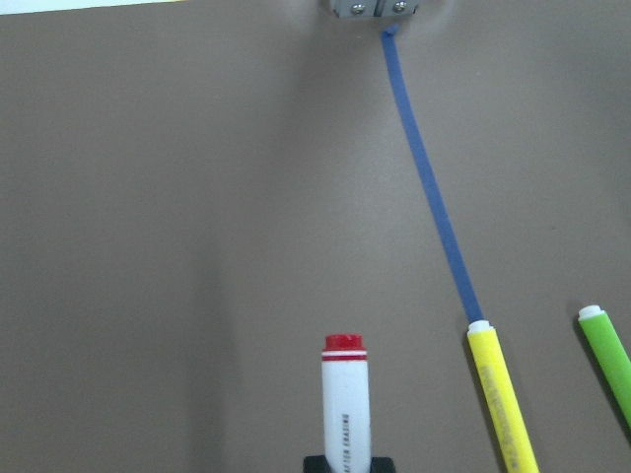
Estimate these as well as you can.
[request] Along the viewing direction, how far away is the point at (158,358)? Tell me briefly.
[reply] Seen from the camera, the point at (158,358) lies at a depth of 0.247m.
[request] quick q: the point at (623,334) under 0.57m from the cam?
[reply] yes
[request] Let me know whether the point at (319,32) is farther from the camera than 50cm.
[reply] no
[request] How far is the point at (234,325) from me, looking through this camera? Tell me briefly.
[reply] From where the picture was taken, the point at (234,325) is about 0.257m away.
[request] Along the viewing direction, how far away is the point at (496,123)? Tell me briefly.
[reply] Along the camera's viewing axis, the point at (496,123) is 0.327m out.
